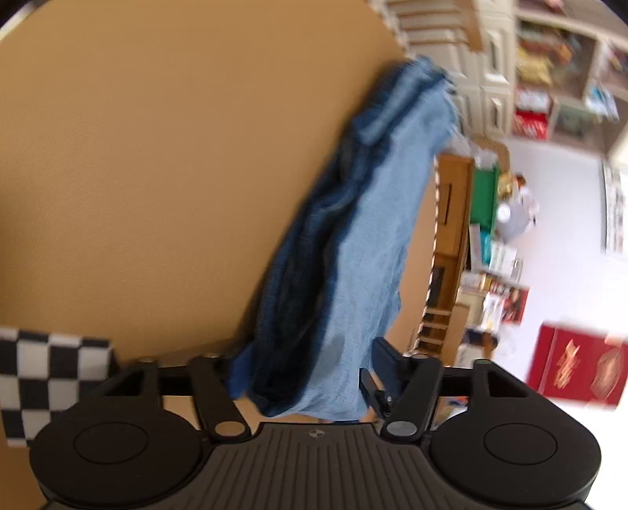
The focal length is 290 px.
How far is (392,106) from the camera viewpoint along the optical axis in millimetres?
202

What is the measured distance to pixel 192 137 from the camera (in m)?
0.098

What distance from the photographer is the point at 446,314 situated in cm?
93.5

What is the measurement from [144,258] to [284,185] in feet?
0.285

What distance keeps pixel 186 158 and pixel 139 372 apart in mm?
80

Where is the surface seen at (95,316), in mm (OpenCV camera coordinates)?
(-76, 14, 79)

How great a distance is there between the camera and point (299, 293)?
0.166 meters

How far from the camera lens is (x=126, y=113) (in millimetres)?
71

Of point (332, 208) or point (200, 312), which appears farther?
point (332, 208)

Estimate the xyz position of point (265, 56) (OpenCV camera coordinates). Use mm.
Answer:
(-25, -109, 114)

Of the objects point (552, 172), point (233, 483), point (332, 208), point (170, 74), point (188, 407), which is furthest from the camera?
point (552, 172)

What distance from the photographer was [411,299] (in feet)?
1.804

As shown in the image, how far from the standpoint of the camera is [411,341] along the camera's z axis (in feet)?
2.162

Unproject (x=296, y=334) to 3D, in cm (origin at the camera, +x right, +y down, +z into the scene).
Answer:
(-1.1, 3.3, 16.4)

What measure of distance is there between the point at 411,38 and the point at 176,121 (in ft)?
3.343

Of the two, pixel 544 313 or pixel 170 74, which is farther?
pixel 544 313

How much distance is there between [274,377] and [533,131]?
1.650 meters

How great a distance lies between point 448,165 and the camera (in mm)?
1028

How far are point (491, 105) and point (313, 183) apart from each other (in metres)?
1.372

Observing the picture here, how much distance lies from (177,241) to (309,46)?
140mm

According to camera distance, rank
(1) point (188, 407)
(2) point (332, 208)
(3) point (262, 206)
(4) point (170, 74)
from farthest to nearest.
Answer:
(2) point (332, 208) → (3) point (262, 206) → (1) point (188, 407) → (4) point (170, 74)

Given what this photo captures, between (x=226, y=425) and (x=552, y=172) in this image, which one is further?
(x=552, y=172)

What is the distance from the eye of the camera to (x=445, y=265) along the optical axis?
1.030m
